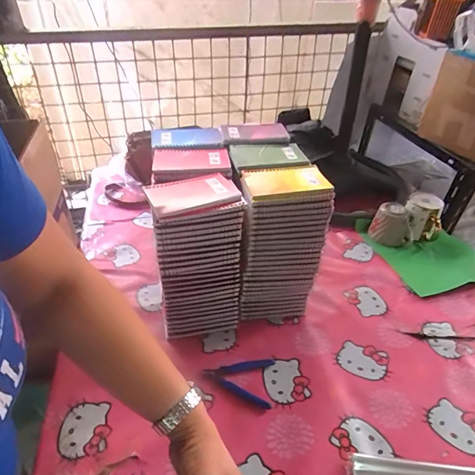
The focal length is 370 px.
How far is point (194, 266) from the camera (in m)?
0.582
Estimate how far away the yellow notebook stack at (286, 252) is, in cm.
66.3
